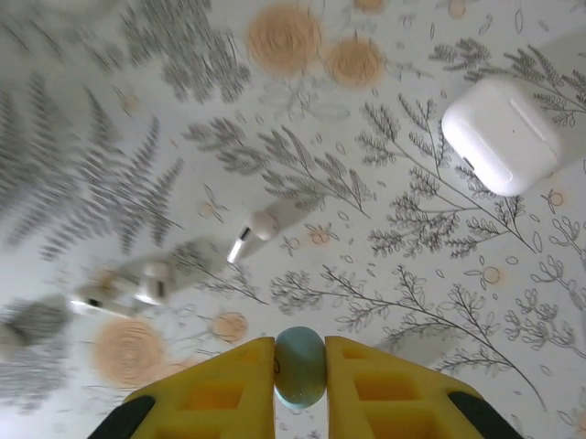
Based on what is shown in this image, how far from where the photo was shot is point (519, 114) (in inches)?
6.84

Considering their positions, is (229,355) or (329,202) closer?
(229,355)

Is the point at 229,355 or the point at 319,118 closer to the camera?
the point at 229,355

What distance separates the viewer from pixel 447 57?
7.74 inches

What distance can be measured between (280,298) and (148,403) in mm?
135

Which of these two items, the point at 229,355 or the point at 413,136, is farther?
the point at 413,136

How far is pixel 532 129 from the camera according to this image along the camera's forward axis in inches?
6.82

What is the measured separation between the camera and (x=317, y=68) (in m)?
0.20

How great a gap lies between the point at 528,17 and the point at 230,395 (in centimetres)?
24.0

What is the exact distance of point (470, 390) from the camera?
65 mm

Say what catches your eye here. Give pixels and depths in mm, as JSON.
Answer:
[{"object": "blue earbud", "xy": [299, 370], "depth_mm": 86}]

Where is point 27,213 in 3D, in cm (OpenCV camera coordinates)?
(-15.1, -0.3, 19.9)

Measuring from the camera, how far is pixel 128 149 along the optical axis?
0.652 ft

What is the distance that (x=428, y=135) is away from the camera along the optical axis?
19.6 centimetres

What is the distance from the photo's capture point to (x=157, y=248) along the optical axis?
0.20 m

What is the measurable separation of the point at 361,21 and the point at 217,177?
0.389 feet

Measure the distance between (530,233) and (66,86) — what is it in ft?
0.89

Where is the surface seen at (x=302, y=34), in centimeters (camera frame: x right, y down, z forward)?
(0.4, -10.3, 19.8)
